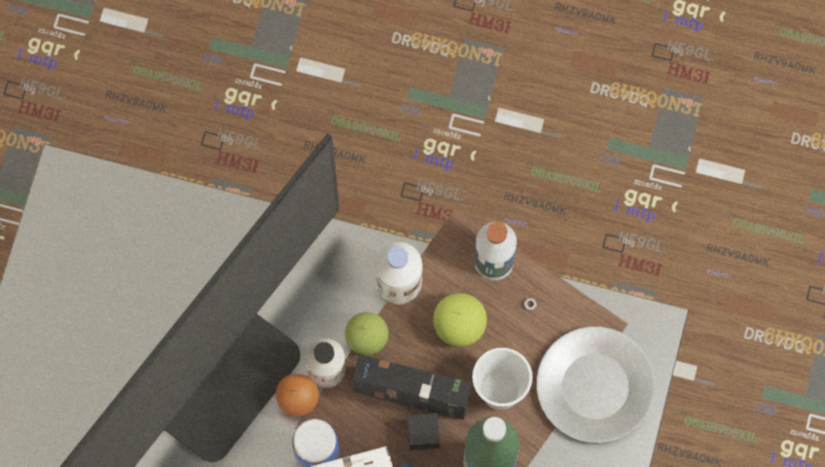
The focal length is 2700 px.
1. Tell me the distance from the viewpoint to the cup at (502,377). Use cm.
398
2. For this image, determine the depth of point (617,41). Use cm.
482
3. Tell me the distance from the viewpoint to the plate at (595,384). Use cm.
398
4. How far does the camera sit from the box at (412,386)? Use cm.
389
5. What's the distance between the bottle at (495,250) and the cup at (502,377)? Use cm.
21
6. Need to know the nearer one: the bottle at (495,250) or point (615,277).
bottle at (495,250)
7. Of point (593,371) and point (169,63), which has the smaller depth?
point (593,371)
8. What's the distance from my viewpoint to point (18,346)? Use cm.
400
